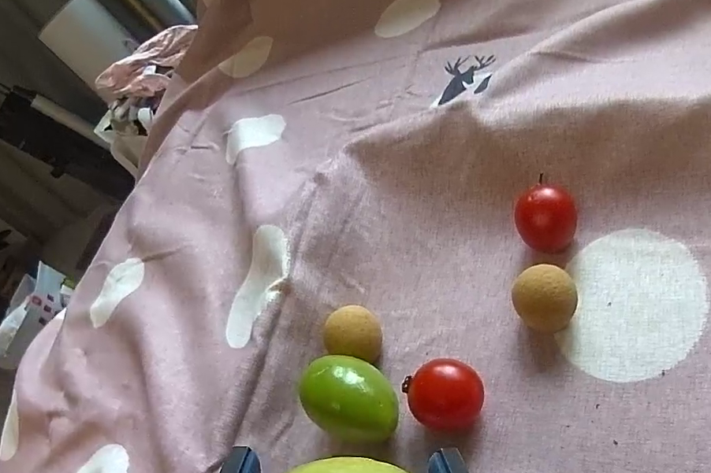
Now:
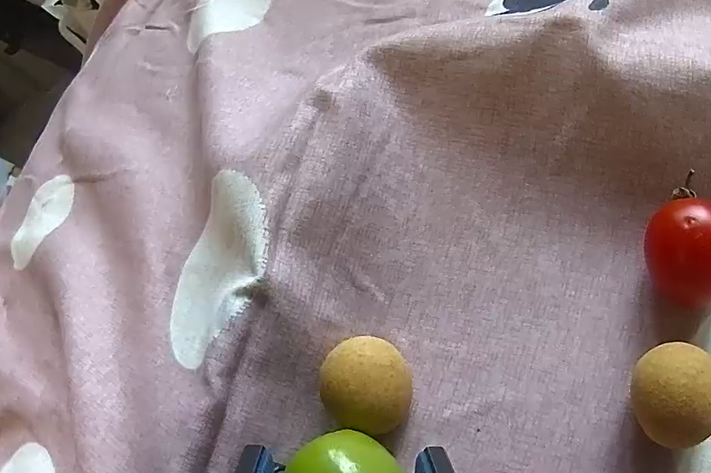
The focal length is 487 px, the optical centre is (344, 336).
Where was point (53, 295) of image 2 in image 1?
[132, 333]
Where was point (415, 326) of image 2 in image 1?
[385, 305]
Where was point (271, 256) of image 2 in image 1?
[292, 266]
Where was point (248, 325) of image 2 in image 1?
[279, 307]
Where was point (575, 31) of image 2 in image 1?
[464, 109]
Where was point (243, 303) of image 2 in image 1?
[276, 294]
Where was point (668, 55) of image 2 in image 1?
[522, 108]
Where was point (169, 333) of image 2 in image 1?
[225, 336]
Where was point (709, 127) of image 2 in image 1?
[552, 143]
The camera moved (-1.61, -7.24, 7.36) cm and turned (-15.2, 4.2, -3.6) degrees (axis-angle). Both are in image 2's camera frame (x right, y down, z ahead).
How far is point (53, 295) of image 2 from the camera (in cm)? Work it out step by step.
Same point in image 1: (132, 333)
Lens distortion: too large to triangulate
Estimated depth ≈ 22.2 cm
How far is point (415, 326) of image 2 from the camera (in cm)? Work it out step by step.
Same point in image 1: (385, 305)
Lens distortion: small
With the camera's turn undone = (385, 305) rotated by (15.2, -4.2, 3.6) degrees = (356, 172)
Disparity in y = 172 − 326 = -154 px
Pixels from centre = 172 − 336 = -164 px
Depth = (focal length × move down − pixels from centre × move ahead) / disparity = (487 × (-7.24) − (-164) × 7.36) / (-154) = (-3525.88 − (-1207.04)) / (-154) = -2318.84 / (-154) = 15.1 cm
